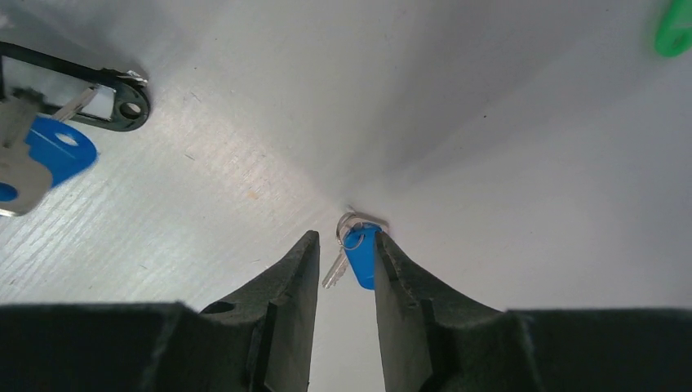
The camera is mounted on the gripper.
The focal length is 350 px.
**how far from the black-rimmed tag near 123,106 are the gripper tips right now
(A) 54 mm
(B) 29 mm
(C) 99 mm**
C

